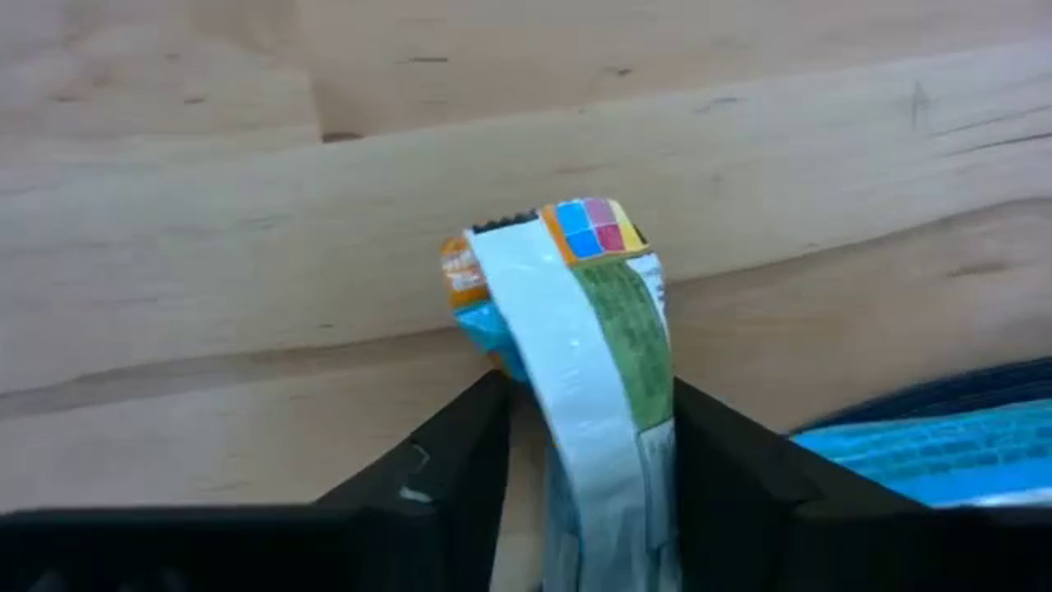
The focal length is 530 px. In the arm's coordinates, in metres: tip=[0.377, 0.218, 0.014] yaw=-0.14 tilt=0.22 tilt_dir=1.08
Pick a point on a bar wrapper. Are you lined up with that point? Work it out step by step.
Bar wrapper: at (585, 356)
Spot straight below the gripper: (579, 393)
Gap right in the image ≈ -0.003 m
Gap up in the image ≈ 0.014 m
Image right, in the arm's axes = (cos(yaw), sin(yaw)) = (cos(-0.14), sin(-0.14)) = (0.990, -0.140)
Image up, in the arm's axes = (-sin(yaw), cos(yaw)) = (0.140, 0.990)
Move = gap right × image right + gap up × image up = -0.003 × (0.990, -0.140) + 0.014 × (0.140, 0.990) = (-0.001, 0.014) m
Target = tip + move = (0.377, 0.218) + (-0.001, 0.014) = (0.376, 0.232) m
Length of the move = √((-0.001)² + 0.014²) = 0.014 m
Lined up (within 0.02 m)? 0.014 < 0.02, so yes
